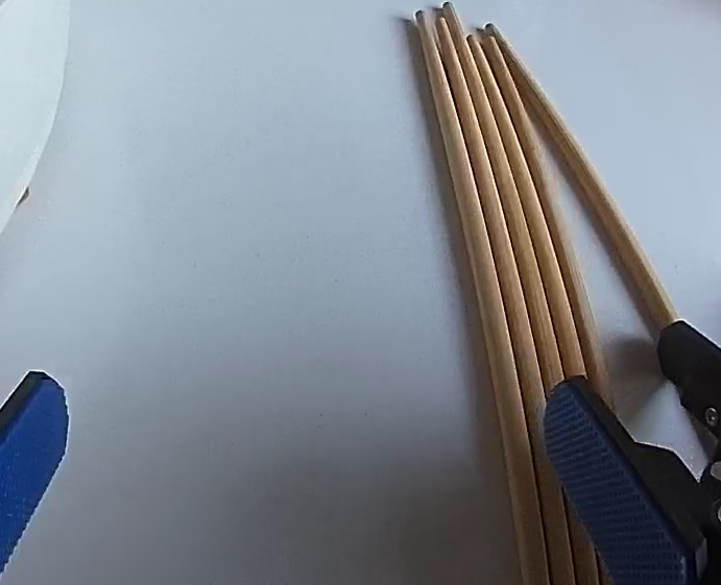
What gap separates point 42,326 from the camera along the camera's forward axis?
0.161 meters

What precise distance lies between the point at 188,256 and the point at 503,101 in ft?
0.409

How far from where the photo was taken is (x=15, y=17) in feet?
0.381

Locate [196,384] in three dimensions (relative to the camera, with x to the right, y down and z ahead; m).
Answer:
(-0.042, 0.024, 0.162)

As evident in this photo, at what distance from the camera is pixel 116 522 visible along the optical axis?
0.142m

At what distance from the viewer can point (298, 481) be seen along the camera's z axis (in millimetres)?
154

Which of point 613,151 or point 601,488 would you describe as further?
point 613,151

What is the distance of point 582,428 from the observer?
4.16 inches

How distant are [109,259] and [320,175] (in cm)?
7.0

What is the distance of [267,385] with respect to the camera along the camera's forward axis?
165 mm

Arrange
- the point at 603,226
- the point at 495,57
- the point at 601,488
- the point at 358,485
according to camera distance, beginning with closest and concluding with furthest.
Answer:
the point at 601,488, the point at 358,485, the point at 603,226, the point at 495,57

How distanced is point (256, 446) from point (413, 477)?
0.040 m

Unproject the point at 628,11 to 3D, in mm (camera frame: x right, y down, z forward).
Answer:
(133, -130, 269)

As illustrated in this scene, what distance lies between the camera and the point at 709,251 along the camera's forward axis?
0.680 ft

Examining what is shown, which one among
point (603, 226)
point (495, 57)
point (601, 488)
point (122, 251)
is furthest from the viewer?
point (495, 57)

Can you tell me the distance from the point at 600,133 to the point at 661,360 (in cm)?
9.2

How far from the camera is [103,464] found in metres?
0.148

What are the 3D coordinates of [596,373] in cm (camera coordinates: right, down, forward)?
(6.8, 2.5, 17.5)

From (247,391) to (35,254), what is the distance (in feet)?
0.247

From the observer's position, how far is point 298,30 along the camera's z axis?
9.01 inches

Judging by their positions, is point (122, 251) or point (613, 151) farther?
point (613, 151)

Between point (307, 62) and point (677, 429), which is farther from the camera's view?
point (307, 62)

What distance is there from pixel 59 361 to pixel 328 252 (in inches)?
3.23
